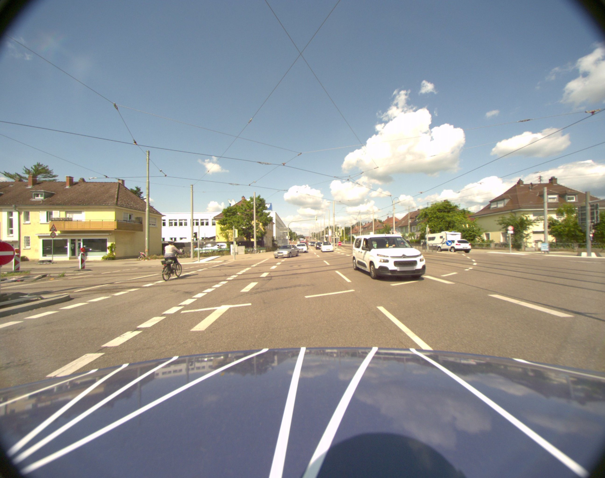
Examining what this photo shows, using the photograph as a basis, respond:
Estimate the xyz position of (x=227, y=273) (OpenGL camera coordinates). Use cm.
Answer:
(-422, -179, -1174)

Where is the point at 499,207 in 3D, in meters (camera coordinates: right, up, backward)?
(33.64, 5.82, -36.57)

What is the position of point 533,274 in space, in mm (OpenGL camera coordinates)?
(10445, -1521, -9642)

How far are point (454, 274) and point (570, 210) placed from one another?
3208 cm

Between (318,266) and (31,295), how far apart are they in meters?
12.6

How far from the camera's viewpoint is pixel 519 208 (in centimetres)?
3165

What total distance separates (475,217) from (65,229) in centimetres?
6235

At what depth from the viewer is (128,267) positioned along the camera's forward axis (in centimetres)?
1801

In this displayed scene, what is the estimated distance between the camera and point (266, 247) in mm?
34118

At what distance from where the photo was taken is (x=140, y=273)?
13.1m

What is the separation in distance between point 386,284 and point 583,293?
18.2 ft

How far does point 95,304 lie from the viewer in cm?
613

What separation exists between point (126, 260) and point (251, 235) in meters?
15.3

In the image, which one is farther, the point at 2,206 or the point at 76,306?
the point at 2,206

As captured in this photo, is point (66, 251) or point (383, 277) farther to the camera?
point (66, 251)

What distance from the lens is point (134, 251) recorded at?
2768 cm

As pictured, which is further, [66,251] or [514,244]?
[514,244]

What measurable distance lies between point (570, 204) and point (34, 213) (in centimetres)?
6485

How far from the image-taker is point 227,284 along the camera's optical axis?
8687mm

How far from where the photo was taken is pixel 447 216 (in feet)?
142

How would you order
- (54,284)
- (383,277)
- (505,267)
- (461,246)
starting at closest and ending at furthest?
(383,277)
(54,284)
(505,267)
(461,246)

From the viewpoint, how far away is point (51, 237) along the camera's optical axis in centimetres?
2446

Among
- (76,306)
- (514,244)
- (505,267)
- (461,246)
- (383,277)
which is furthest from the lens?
(514,244)
